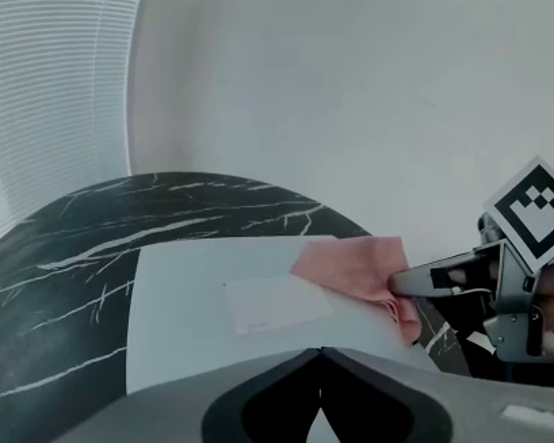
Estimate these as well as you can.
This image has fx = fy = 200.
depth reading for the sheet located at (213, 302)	16.3 cm
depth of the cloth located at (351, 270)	20.4 cm
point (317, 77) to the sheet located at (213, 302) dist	76.6 cm
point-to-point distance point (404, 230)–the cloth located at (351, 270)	56.8 cm
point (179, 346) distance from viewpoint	12.8 cm
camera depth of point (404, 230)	63.4 cm
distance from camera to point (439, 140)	48.2 cm
